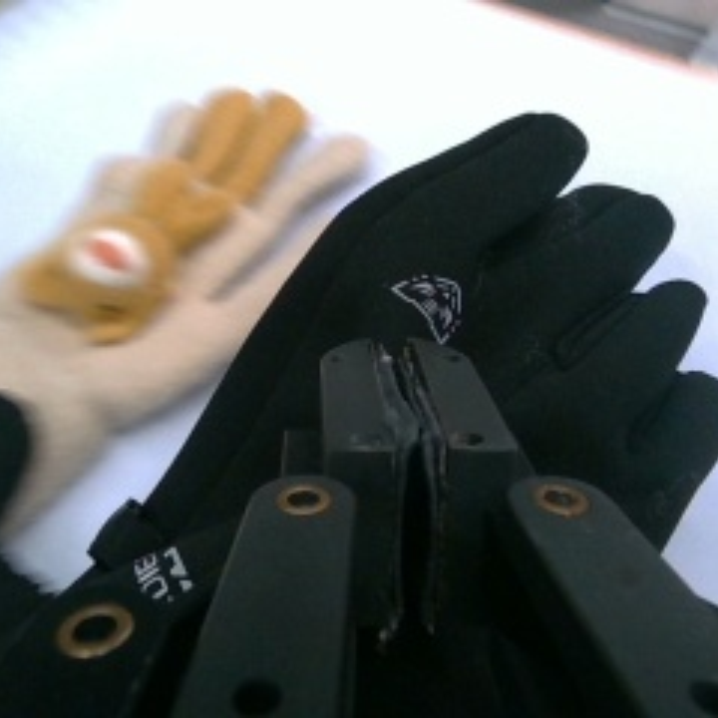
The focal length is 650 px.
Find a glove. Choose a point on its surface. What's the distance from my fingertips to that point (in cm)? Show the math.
Where the fingertips would meet: pixel (385, 396), depth ≈ 11.2 cm
Glove: pixel (103, 327), depth ≈ 20.4 cm
Forward = object depth - fingertip depth = 20.4 - 11.2 = 9.2 cm
Right of the fingertips ≈ -8.1 cm
Down from the fingertips ≈ -1.6 cm
Total distance = √(forward² + right² + down²) = √(9.2² + (-8.1)² + (-1.6)²) = 12.4 cm
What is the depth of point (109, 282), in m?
0.20
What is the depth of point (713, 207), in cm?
24.2
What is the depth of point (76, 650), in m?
0.05
